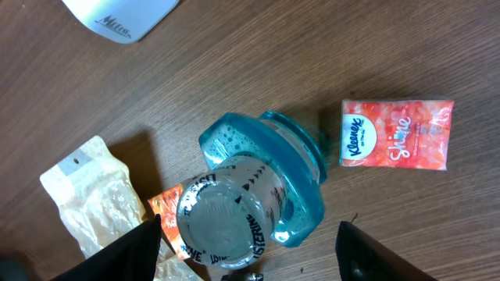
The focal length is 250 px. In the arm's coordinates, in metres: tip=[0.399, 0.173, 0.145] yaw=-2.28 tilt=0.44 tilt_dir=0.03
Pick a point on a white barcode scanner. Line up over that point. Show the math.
White barcode scanner: at (120, 19)
Going straight down, the gripper lands at: (246, 232)
Gap right in the picture ≈ -0.168 m
Gap up in the picture ≈ 0.134 m
Picture right, in the arm's axes = (cos(yaw), sin(yaw)) = (cos(-2.28), sin(-2.28)) = (-0.651, -0.759)
Picture up, in the arm's axes = (-sin(yaw), cos(yaw)) = (0.759, -0.651)
Move = gap right · picture right + gap up · picture up = -0.168 · (-0.651, -0.759) + 0.134 · (0.759, -0.651) = (0.211, 0.040) m
Goal = tip + move = (0.399, 0.173) + (0.211, 0.040) = (0.610, 0.213) m
Length of the move = √(0.211² + 0.040²) = 0.215 m
Lined up before the move (within 0.02 m)? 0.215 ≥ 0.02, so no
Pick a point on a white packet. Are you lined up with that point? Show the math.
White packet: at (86, 183)
Going straight down, the gripper lands at: (246, 232)
Gap right in the picture ≈ -0.250 m
Gap up in the picture ≈ -0.040 m (as if seen from straight overhead; perspective puts the point's pixel above the landing spot)
Picture right, in the arm's axes = (cos(yaw), sin(yaw)) = (cos(-2.28), sin(-2.28)) = (-0.651, -0.759)
Picture up, in the arm's axes = (-sin(yaw), cos(yaw)) = (0.759, -0.651)
Move = gap right · picture right + gap up · picture up = -0.250 · (-0.651, -0.759) + (-0.040) · (0.759, -0.651) = (0.132, 0.216) m
Goal = tip + move = (0.399, 0.173) + (0.132, 0.216) = (0.531, 0.389) m
Length of the move = √(0.132² + 0.216²) = 0.253 m
Lined up (within 0.02 m)? 0.253 ≥ 0.02, so no
